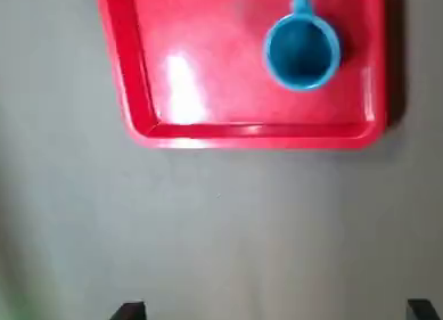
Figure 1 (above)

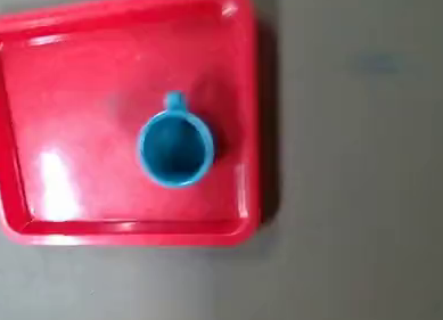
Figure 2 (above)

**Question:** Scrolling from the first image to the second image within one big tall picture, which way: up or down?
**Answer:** up

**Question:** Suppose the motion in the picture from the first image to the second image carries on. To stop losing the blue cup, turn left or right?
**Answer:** left

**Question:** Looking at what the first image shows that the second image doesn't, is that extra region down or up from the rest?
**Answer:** down

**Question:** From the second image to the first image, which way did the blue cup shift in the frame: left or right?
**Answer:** right

